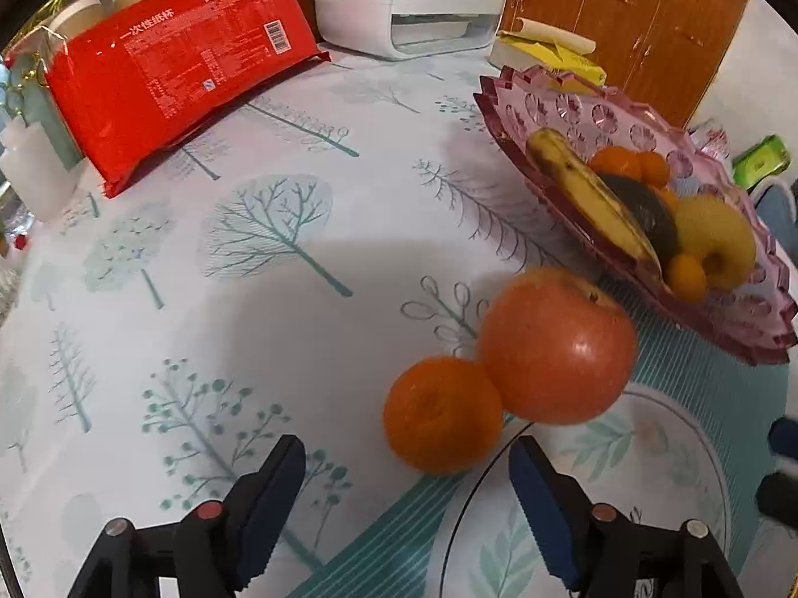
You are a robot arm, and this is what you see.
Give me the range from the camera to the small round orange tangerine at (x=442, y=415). The small round orange tangerine at (x=442, y=415) sits 11.7 cm from the camera.
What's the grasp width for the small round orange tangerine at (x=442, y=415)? The real-world width of the small round orange tangerine at (x=442, y=415) is close to 4.4 cm.
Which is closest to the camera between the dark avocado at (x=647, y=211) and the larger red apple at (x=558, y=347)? Between the dark avocado at (x=647, y=211) and the larger red apple at (x=558, y=347), the one that comes first in depth is the larger red apple.
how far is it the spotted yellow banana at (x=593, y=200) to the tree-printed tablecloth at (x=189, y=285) The straight-line distance between the spotted yellow banana at (x=593, y=200) and the tree-printed tablecloth at (x=189, y=285) is 21.7 cm.
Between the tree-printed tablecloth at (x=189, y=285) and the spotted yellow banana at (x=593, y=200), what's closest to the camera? Looking at the tree-printed tablecloth at (x=189, y=285) and the spotted yellow banana at (x=593, y=200), the camera sits closer to the spotted yellow banana.
